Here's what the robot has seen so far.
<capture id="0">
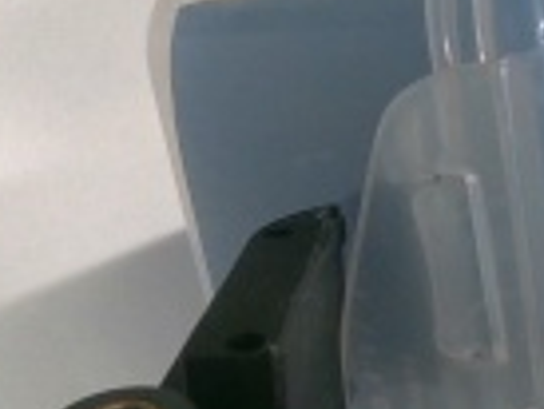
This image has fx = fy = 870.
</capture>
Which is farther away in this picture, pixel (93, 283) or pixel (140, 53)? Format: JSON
{"answer": "pixel (140, 53)"}
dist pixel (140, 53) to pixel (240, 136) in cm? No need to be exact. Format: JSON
{"answer_cm": 8}
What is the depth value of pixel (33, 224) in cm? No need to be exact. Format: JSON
{"answer_cm": 17}
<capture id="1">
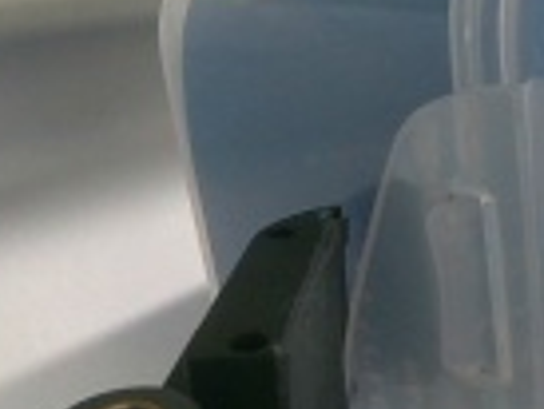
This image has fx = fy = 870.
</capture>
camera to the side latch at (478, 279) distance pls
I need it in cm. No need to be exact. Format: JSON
{"answer_cm": 10}
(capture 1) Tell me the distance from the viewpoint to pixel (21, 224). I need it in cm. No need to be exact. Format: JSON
{"answer_cm": 19}
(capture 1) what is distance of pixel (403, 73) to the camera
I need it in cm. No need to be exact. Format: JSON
{"answer_cm": 11}
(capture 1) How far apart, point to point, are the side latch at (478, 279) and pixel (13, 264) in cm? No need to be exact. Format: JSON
{"answer_cm": 12}
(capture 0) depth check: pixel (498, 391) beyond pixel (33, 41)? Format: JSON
{"answer": false}
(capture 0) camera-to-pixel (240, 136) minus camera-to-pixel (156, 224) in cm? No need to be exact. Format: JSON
{"answer_cm": -5}
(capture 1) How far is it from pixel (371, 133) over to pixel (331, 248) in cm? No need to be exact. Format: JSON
{"answer_cm": 2}
